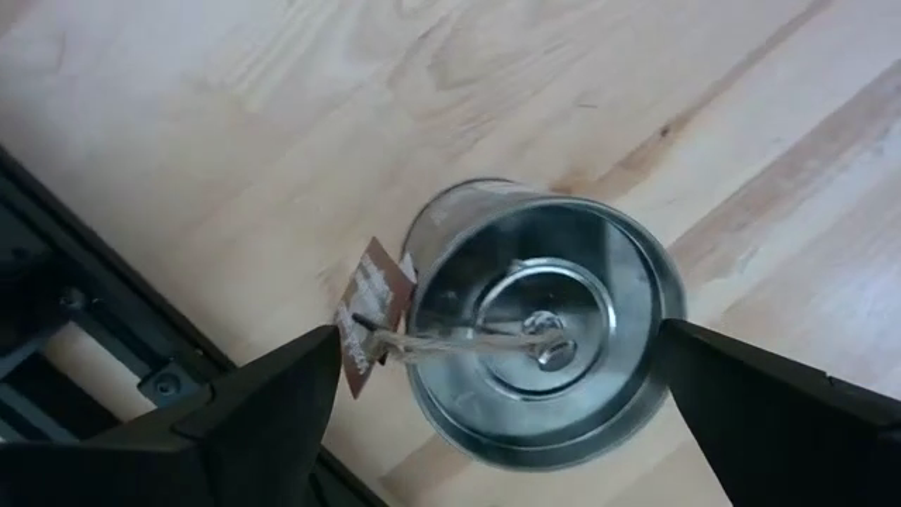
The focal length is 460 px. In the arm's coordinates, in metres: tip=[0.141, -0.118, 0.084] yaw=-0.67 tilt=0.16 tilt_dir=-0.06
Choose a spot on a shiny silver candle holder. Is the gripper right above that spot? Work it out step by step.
Shiny silver candle holder: pixel (542, 338)
Going straight down, the gripper lands at: (490, 327)
Offset right in the image ≈ 0.012 m
Offset up in the image ≈ -0.003 m
Image right, in the arm's axes = (cos(yaw), sin(yaw)) = (cos(-0.67), sin(-0.67)) = (0.784, -0.621)
Image up, in the arm's axes = (-sin(yaw), cos(yaw)) = (0.621, 0.784)
Move = offset right * image right + offset up * image up = 0.012 * (0.784, -0.621) + (-0.003) * (0.621, 0.784) = (0.008, -0.010) m
Goal = tip + move = (0.141, -0.118) + (0.008, -0.010) = (0.149, -0.128) m
Length of the move = sqrt(0.008^2 + (-0.010)^2) = 0.013 m
Lined up (within 0.02 m)? 0.013 < 0.02, so yes
